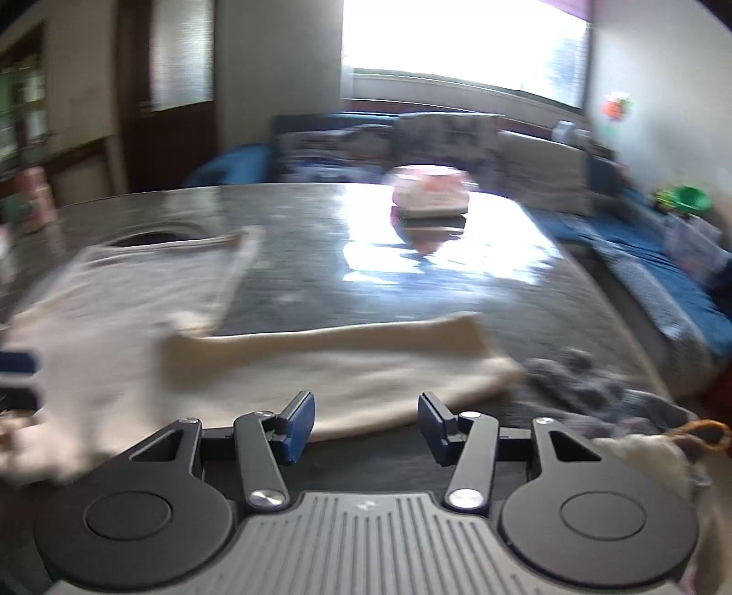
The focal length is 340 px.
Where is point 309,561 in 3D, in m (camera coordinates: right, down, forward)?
(-0.008, 0.036, 0.040)

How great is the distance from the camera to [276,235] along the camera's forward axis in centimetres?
41.3

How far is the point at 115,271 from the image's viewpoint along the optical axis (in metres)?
0.339

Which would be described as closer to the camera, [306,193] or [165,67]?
[306,193]

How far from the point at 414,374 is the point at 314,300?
0.120m

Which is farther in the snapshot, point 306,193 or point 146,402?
point 306,193

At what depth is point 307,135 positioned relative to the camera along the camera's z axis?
1.637 meters

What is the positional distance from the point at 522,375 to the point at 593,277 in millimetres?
1574

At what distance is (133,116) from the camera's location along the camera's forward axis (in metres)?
1.738

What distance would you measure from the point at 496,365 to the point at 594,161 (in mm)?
2325

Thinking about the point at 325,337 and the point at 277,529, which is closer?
the point at 277,529

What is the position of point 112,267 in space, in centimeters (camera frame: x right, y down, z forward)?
(-32.5, -6.3, 34.5)

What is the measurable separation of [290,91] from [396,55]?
106.2cm

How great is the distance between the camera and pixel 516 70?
2.079 meters

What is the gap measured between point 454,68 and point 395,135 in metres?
1.235

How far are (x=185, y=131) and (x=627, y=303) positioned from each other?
2792 millimetres

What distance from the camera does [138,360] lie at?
0.717 feet

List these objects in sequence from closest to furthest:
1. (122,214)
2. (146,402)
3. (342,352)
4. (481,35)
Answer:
(146,402)
(342,352)
(122,214)
(481,35)

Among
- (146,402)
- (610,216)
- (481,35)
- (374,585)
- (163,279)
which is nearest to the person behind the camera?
(374,585)

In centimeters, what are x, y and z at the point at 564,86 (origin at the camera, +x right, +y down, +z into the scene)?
(176.4, -203.6, 210.4)

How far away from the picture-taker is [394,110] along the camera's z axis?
1968 mm

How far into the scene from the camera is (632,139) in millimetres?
1656

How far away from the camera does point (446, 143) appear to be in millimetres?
1643
